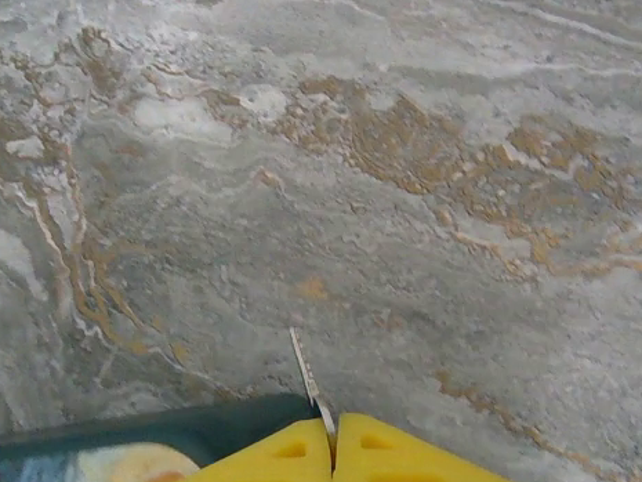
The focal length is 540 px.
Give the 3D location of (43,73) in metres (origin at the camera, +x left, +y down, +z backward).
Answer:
(0.106, -0.064, -0.205)

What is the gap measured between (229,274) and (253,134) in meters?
0.05

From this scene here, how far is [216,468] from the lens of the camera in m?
0.07

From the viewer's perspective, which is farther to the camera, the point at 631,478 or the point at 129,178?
the point at 129,178

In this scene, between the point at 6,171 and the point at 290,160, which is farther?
the point at 6,171

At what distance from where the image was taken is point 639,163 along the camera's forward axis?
0.500ft

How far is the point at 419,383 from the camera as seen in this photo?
157 millimetres

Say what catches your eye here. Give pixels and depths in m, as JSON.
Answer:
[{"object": "thin metal key", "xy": [308, 377], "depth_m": 0.162}]

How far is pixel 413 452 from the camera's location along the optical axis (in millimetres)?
78

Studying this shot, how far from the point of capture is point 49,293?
0.620ft

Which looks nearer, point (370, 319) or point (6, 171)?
point (370, 319)

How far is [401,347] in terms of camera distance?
159mm

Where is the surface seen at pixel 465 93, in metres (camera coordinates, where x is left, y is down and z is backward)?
(-0.045, -0.046, -0.167)

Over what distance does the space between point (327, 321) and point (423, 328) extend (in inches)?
1.14

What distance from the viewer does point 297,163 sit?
0.18 meters

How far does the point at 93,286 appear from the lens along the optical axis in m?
0.19

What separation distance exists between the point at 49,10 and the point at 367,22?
12.6cm
